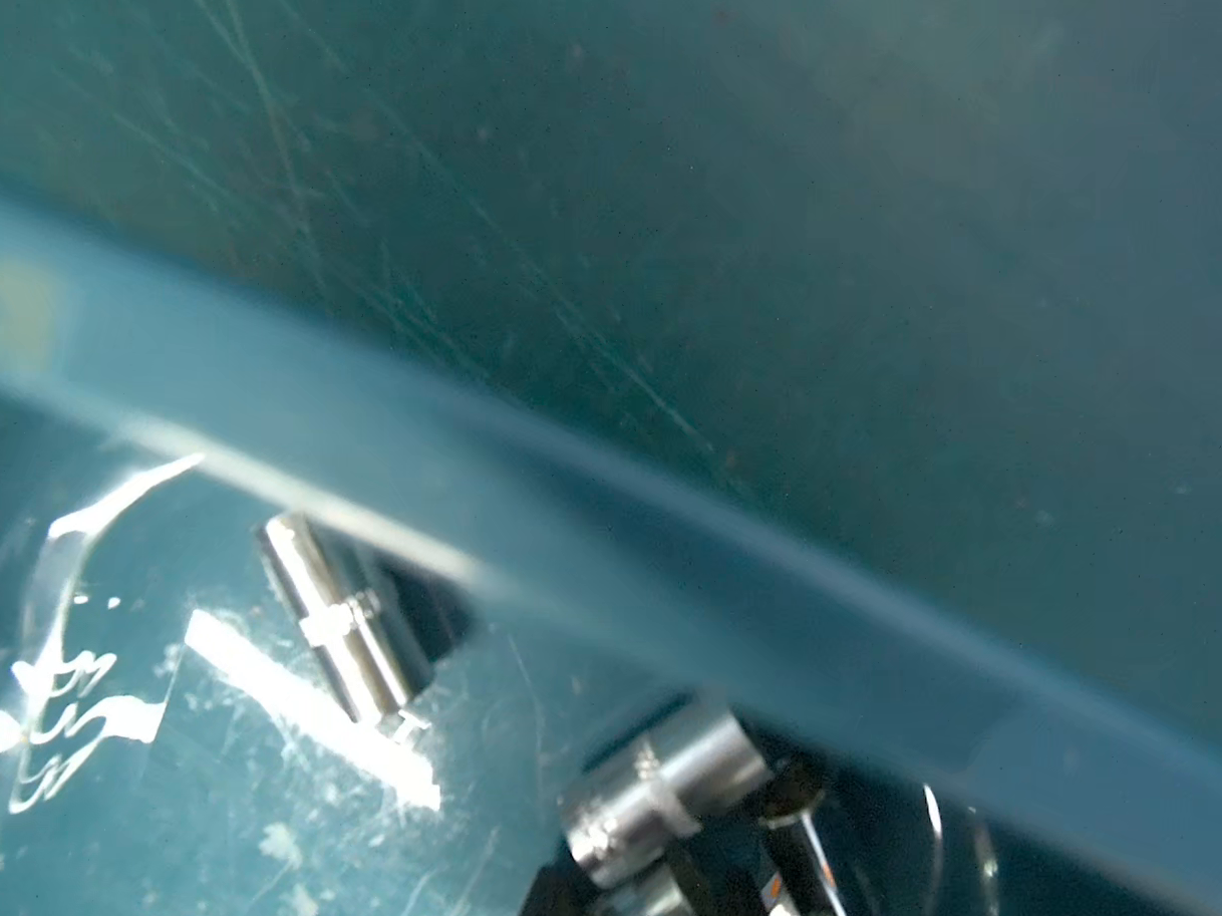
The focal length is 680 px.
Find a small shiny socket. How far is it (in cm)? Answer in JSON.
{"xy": [690, 769], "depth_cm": 8.4}
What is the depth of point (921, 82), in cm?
7.9
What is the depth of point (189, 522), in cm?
8.7
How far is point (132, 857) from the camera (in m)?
0.10
